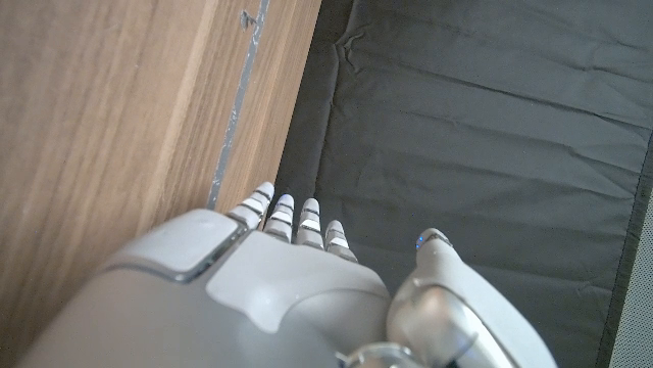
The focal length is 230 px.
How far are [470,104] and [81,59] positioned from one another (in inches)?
23.86

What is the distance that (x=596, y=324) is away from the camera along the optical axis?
0.52 metres

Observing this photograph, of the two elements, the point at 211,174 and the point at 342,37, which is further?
the point at 342,37

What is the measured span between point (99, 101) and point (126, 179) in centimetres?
4.0

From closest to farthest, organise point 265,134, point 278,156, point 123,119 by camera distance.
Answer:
point 123,119 < point 265,134 < point 278,156

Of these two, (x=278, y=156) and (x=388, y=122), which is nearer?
(x=278, y=156)

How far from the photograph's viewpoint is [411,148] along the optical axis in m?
0.51

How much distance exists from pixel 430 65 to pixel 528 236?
1.381 feet

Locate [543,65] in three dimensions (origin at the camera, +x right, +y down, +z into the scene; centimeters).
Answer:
(48.5, -26.5, 51.7)

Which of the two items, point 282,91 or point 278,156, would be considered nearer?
point 282,91

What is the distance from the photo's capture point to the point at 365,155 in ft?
1.64

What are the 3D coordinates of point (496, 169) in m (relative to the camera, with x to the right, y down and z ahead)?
(0.375, -0.048, 0.513)

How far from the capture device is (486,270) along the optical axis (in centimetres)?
51.2

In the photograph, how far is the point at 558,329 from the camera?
0.52 m

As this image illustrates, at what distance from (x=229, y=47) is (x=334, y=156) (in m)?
0.32

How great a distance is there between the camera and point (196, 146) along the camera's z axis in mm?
183

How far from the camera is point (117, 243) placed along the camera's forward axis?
0.433 feet

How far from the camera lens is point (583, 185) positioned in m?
0.52

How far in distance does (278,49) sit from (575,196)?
0.70 metres

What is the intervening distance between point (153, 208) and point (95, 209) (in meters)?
0.04

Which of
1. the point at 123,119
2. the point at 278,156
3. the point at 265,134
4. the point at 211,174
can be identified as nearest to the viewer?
the point at 123,119

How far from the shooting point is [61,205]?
99 mm

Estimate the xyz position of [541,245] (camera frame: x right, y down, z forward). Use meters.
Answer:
(0.481, 0.113, 0.518)
